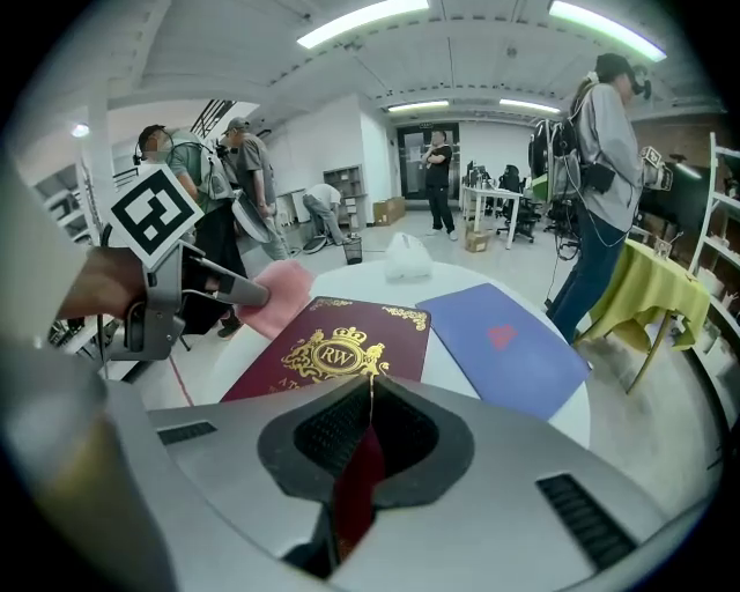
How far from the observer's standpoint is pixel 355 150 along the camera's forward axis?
2.905 metres

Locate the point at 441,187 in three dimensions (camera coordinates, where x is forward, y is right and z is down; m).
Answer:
(2.256, 1.009, -1.504)

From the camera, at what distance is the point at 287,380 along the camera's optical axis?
13.2 centimetres

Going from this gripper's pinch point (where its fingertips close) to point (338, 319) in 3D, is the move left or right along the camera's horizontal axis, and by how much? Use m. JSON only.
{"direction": "left", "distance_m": 0.031}

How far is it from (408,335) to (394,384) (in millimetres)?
76

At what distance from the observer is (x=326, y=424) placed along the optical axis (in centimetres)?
6.5

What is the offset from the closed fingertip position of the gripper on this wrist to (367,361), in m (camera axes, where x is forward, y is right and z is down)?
(0.036, 0.003, 0.007)

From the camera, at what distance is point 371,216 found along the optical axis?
141.48 inches

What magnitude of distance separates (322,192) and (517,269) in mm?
2830

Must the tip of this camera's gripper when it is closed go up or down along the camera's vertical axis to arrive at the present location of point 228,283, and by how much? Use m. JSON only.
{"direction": "up", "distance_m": 0.060}

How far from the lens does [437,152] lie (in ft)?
6.664

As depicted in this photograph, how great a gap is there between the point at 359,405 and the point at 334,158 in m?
4.143

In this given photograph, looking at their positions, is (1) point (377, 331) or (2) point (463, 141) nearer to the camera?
(1) point (377, 331)

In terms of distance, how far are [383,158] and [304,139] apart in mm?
1861

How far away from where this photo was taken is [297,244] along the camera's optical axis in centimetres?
303.6

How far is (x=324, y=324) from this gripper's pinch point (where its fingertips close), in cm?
9.5

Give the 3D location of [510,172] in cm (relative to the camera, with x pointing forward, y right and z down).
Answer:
(188.7, 203.9, -173.6)

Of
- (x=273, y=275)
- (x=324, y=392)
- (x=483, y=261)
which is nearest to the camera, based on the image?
(x=324, y=392)

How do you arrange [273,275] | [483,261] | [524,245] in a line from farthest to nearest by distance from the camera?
[524,245] > [483,261] > [273,275]

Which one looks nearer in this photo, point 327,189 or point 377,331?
point 377,331

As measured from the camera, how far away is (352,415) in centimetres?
8.3

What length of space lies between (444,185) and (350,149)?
6.751 feet

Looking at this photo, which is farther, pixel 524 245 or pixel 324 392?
pixel 524 245

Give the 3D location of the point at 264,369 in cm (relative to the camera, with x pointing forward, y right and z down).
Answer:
(14.3, -10.3, 7.5)

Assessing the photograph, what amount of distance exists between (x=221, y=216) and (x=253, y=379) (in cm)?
132.2

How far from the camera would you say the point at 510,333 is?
18.9cm

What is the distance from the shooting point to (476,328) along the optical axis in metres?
0.207
